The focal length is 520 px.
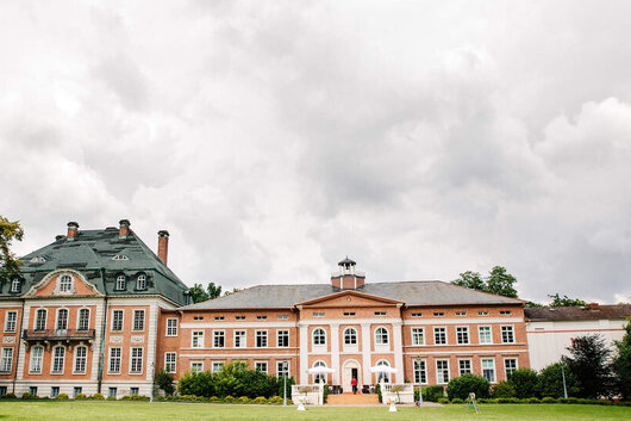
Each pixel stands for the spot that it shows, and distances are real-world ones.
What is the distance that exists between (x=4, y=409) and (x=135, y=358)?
914 inches

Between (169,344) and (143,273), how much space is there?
6888mm

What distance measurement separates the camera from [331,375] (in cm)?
4495

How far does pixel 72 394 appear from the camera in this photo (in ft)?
144

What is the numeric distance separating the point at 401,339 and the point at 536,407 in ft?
48.0

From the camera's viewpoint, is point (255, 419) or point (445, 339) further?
point (445, 339)

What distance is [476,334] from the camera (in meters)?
46.0

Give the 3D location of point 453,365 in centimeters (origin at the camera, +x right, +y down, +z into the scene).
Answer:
(1188, 1347, 4540)

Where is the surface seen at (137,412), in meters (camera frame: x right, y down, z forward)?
(-8.17, 9.25, 23.12)

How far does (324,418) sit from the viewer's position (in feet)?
69.0

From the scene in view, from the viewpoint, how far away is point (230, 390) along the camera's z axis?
39.2 meters

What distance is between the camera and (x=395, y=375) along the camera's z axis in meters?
44.4

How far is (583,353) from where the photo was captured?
41.3 metres

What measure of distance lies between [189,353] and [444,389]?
22151 mm

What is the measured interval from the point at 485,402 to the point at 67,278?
3713 cm

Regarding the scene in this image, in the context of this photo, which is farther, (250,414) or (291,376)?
(291,376)

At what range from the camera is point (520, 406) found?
34.0 m

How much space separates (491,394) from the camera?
41.7 m

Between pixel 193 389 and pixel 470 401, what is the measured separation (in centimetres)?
2184

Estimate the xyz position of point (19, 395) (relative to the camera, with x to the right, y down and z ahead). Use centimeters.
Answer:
(-2602, 1625, 4380)

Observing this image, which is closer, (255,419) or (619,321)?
(255,419)
